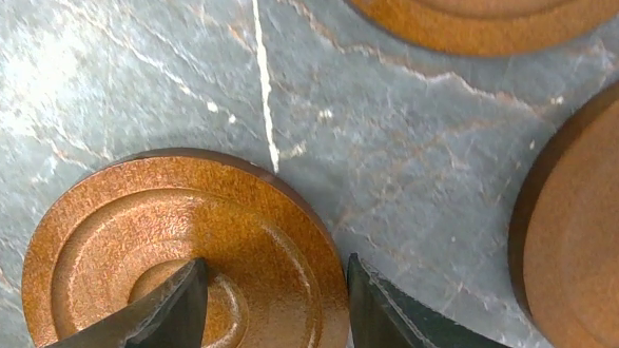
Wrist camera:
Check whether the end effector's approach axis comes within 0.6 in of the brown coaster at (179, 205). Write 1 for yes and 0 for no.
0
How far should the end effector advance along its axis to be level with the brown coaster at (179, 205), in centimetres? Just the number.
1.1
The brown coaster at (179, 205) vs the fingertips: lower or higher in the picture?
higher
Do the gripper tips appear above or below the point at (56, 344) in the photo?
above
